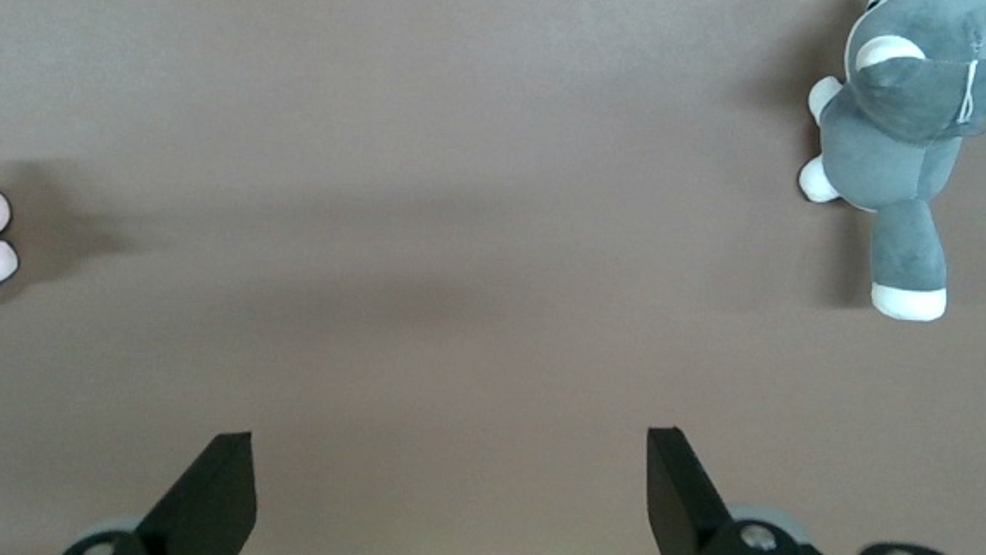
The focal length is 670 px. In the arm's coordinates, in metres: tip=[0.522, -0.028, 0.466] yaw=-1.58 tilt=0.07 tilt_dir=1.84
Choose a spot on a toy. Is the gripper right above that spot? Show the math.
Toy: pixel (938, 52)
Going straight down, the gripper lands at: (512, 193)
Offset right in the image ≈ 0.292 m
Offset up in the image ≈ 0.113 m
Image right, in the arm's axes = (cos(yaw), sin(yaw)) = (cos(-1.58), sin(-1.58)) = (-0.009, -1.000)
Image up, in the arm's axes = (-sin(yaw), cos(yaw)) = (1.000, -0.009)
Move = offset right · image right + offset up · image up = 0.292 · (-0.009, -1.000) + 0.113 · (1.000, -0.009) = (0.110, -0.293) m
Goal = tip + move = (0.522, -0.028) + (0.110, -0.293) = (0.632, -0.321) m
Distance to move = √(0.110² + (-0.293)²) = 0.313 m
Lined up (within 0.02 m)? 0.313 ≥ 0.02, so no
